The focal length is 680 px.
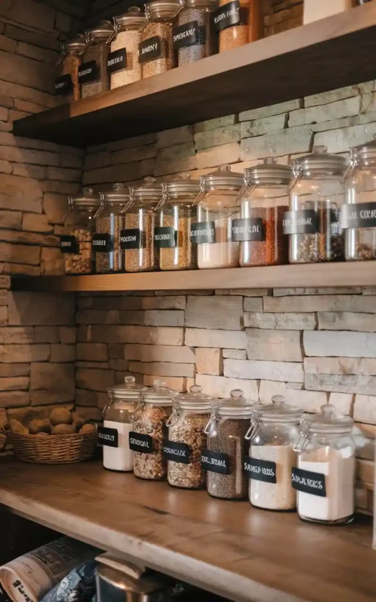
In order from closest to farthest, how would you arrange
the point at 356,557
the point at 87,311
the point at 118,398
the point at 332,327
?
the point at 356,557 < the point at 332,327 < the point at 118,398 < the point at 87,311

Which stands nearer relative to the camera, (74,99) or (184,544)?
(184,544)

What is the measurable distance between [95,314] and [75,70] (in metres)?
0.75

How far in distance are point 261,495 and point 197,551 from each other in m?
0.28

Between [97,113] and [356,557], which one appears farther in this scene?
[97,113]

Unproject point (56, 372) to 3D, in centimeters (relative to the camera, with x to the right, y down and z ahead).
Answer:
(-42, 23, 217)

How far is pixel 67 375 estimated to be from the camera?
7.23 ft

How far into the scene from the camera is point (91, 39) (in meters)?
1.89

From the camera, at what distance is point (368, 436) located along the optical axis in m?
1.47

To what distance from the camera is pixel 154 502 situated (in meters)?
1.51

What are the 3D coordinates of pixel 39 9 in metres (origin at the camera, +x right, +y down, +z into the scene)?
(-0.47, -0.92, 2.13)

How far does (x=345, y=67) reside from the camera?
4.55 feet

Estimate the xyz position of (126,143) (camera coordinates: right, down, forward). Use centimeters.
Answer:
(-19, -49, 211)

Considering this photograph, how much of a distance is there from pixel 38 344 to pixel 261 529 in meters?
1.05

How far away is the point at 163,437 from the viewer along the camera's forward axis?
1.69m

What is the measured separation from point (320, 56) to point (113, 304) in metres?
1.07

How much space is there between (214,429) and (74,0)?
149 centimetres

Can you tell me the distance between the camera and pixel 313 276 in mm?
1269

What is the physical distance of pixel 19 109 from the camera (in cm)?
207

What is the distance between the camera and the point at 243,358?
1746mm

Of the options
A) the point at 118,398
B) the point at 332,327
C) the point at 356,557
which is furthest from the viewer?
the point at 118,398

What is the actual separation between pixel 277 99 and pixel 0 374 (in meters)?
1.12
